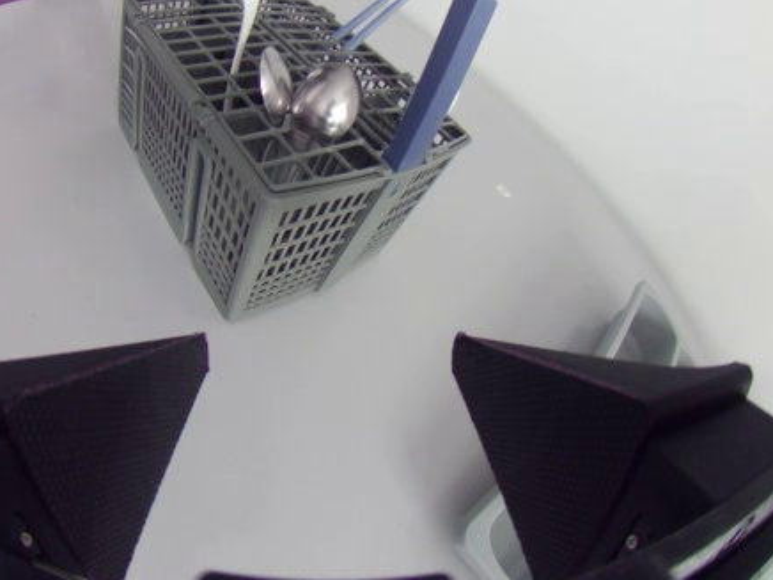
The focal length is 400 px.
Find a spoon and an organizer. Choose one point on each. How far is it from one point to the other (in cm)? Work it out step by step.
Spoon: at (328, 94), depth ≈ 16.9 cm
Organizer: at (282, 213), depth ≈ 16.9 cm
Difference in the image plane ≈ 5.6 cm
Depth difference = 16.9 - 16.9 = 0.0 cm
Straight-line distance = √(difference in the image plane² + depth difference²) = √(5.6² + 0.0²) = 5.6 cm
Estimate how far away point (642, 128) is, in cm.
49.4
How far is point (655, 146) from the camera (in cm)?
48.6
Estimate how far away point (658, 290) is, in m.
0.484
